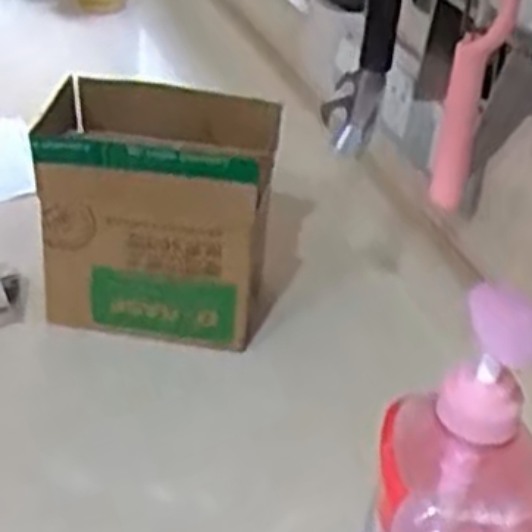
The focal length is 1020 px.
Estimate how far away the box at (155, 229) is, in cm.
79.8
